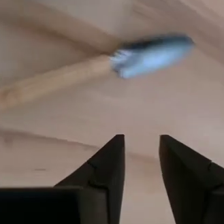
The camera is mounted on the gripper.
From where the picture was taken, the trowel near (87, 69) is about 15.7 cm away.
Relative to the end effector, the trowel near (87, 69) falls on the left.
